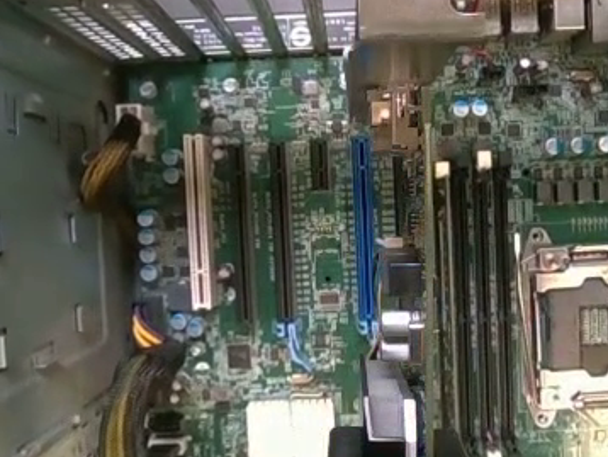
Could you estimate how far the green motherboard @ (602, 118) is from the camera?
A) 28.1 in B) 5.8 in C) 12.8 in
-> C)
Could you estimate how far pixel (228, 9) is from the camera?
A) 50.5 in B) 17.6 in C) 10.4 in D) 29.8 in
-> C)
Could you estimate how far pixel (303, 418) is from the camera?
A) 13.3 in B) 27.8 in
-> A)
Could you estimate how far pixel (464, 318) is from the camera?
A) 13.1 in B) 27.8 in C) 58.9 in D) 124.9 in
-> A)
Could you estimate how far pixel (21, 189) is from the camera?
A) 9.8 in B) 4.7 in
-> A)
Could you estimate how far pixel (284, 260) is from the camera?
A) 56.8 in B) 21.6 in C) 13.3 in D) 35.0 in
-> C)
